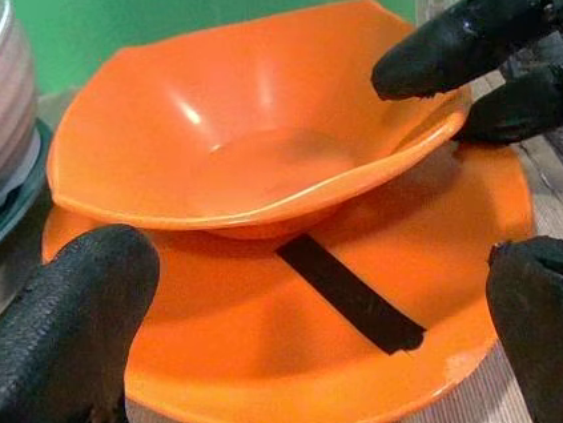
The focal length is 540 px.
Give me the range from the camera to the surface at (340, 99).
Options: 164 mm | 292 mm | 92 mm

292 mm

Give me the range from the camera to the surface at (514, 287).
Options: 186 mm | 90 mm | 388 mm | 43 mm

90 mm

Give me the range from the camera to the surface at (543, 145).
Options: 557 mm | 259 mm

259 mm

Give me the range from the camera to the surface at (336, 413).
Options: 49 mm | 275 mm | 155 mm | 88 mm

155 mm

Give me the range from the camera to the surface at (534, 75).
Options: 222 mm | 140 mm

222 mm

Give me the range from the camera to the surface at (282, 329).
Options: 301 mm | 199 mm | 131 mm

199 mm

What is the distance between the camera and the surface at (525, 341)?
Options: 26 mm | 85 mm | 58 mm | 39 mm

85 mm

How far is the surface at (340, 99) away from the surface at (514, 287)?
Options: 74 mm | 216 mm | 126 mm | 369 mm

216 mm

